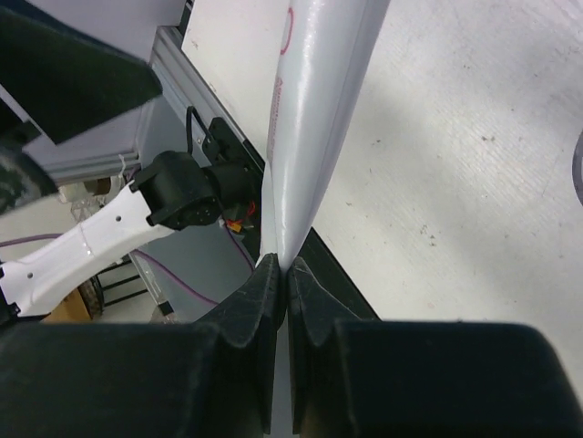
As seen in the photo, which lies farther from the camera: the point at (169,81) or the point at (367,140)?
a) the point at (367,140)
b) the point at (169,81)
b) the point at (169,81)
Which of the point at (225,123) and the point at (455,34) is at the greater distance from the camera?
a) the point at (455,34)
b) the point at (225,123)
b) the point at (225,123)
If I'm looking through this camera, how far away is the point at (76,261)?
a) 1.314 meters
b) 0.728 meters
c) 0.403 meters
c) 0.403 meters
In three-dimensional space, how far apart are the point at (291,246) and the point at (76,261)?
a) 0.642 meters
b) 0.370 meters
b) 0.370 meters
